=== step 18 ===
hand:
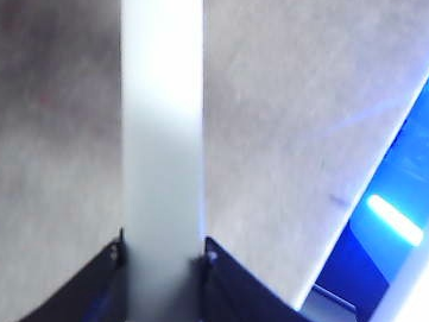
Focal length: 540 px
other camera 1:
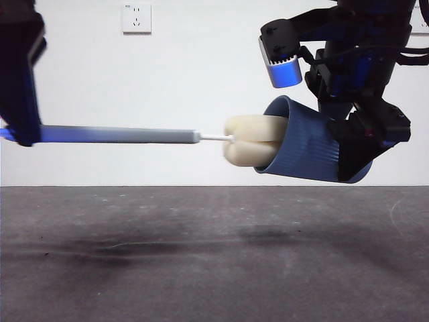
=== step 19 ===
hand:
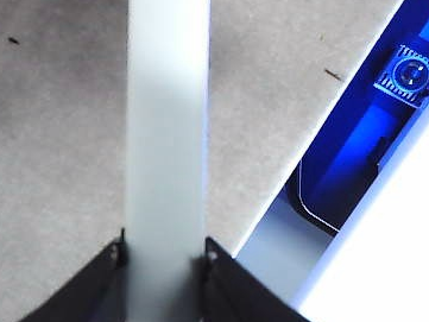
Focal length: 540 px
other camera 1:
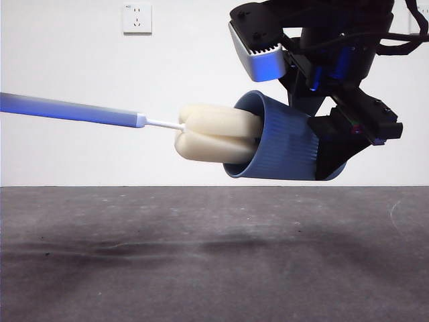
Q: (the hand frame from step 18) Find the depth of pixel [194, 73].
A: Somewhere near 4 in.
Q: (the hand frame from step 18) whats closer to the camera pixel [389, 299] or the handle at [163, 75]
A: The handle at [163, 75] is the nearer one.
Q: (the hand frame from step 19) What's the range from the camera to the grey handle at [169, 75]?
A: The grey handle at [169, 75] sits about 4 in away.
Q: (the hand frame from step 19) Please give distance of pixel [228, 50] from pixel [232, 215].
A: Close to 3 in.
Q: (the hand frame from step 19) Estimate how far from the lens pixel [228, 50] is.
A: Pixel [228, 50] sits about 10 in away.
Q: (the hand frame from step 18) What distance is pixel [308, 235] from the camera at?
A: 10 in or so.
